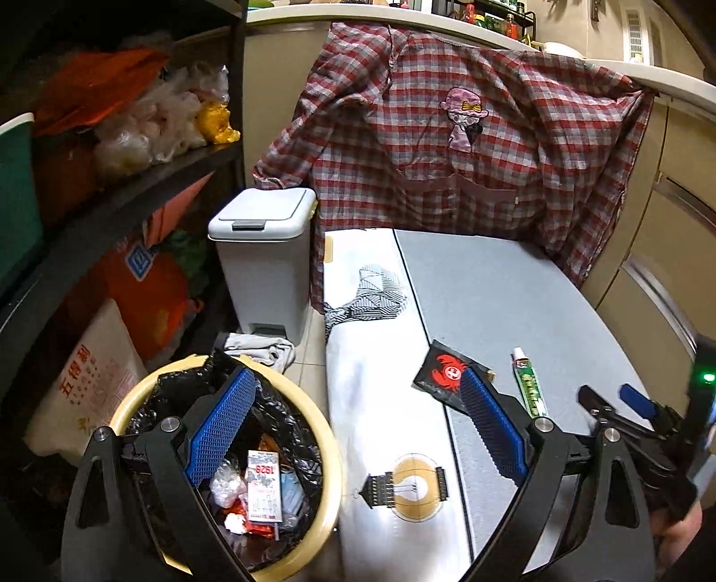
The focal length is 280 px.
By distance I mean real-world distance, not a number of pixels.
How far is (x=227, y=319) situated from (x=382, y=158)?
0.542m

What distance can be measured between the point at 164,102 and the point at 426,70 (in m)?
0.579

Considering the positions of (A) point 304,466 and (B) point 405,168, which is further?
(B) point 405,168

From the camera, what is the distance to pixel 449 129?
0.533m

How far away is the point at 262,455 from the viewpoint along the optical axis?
34.5cm

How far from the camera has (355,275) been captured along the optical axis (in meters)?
0.416

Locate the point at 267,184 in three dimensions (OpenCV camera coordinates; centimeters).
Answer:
(-21.6, -25.3, 59.2)

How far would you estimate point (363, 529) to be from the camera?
16.3cm

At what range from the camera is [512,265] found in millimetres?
491

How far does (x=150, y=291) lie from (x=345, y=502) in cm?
44.8

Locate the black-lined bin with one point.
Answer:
(313,439)

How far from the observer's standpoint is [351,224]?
0.688m

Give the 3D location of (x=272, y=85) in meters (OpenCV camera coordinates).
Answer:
(-0.202, -0.483, 0.489)

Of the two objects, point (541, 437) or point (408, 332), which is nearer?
point (541, 437)

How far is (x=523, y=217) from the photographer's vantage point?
53.9 cm

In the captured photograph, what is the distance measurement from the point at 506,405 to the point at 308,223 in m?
0.517

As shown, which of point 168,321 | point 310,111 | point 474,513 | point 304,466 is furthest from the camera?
point 310,111

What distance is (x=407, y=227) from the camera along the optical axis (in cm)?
71.1
